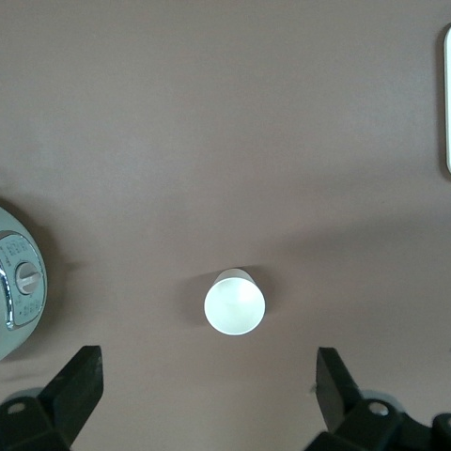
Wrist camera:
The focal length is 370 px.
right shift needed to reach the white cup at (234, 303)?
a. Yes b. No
a.
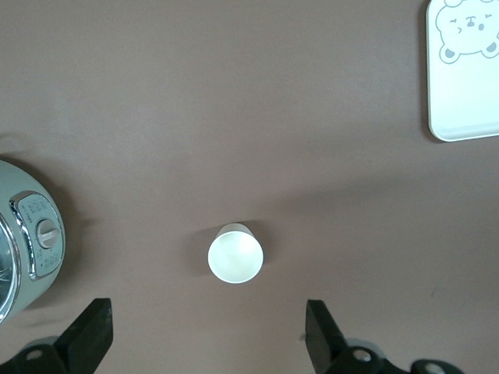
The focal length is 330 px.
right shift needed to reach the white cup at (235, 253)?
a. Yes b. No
a.
